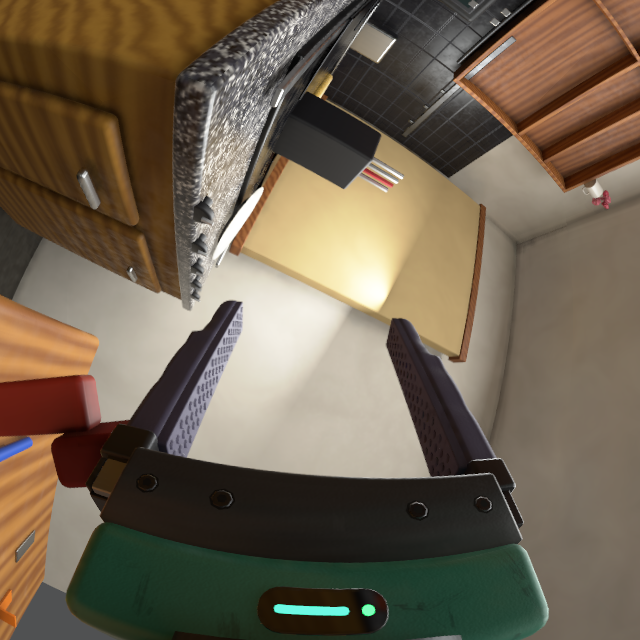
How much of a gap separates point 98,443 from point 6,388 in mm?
44

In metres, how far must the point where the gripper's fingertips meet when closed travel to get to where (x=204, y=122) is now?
0.213

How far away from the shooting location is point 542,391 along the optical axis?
1754mm

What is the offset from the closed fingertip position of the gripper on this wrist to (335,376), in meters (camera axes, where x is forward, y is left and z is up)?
(1.435, -0.080, -0.282)

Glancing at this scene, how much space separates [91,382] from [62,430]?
22mm

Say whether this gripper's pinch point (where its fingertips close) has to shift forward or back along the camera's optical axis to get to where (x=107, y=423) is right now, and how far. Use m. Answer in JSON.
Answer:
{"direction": "back", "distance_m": 0.065}

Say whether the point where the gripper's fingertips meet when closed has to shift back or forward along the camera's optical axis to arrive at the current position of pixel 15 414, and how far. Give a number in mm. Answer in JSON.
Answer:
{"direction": "back", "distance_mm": 95}

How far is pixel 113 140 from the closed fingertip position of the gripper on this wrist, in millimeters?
334

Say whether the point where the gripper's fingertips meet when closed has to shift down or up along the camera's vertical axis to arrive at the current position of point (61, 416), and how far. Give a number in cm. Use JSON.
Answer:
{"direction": "down", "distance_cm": 3.1}

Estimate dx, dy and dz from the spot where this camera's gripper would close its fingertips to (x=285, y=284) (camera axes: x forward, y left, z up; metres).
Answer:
(1.405, 0.168, 0.177)

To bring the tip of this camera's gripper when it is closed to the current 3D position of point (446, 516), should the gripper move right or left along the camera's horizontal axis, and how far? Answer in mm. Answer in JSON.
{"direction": "right", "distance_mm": 26}

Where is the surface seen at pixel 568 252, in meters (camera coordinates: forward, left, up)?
(1.903, -1.886, 0.512)

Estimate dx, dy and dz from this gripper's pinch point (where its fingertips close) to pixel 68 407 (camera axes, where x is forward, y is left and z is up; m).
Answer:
(-0.085, 0.083, -0.028)

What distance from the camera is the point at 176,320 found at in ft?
4.414

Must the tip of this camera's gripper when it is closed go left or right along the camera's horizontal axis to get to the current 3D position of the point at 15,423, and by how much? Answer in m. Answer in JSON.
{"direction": "left", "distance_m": 0.105}

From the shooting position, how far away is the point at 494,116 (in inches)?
52.28

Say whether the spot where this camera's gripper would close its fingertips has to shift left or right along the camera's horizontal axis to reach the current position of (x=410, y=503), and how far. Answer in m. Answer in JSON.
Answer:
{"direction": "right", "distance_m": 0.020}

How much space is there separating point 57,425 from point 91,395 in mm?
18

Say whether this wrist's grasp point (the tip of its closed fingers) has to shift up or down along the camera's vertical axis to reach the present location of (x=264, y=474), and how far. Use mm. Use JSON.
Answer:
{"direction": "down", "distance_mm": 28}

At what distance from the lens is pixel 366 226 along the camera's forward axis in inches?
62.93
